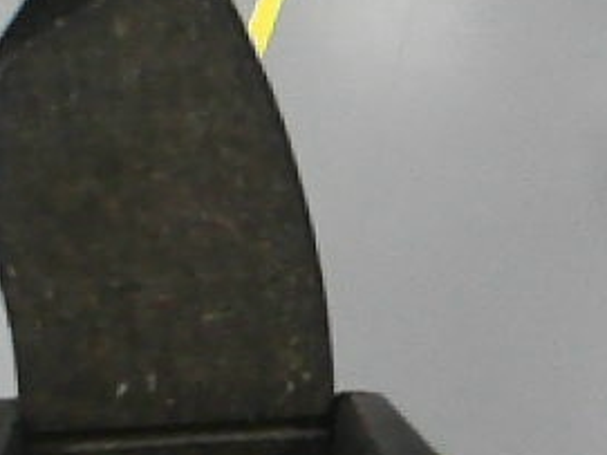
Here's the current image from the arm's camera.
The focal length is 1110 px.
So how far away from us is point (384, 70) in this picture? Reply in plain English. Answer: From the lens, point (384, 70) is about 228.4 centimeters away.
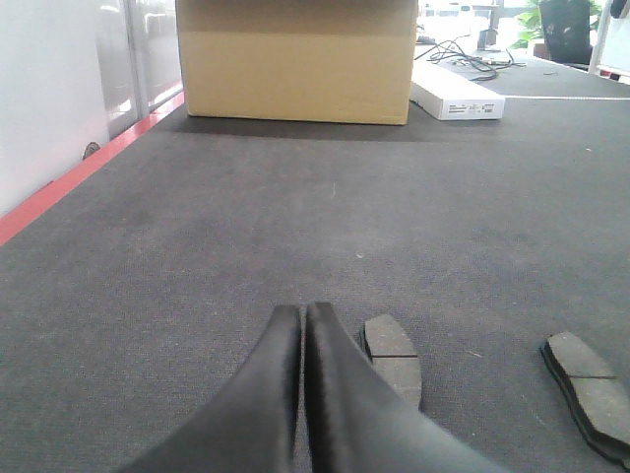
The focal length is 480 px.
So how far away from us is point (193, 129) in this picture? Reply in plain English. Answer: From the lens, point (193, 129) is about 92.5 centimeters away.
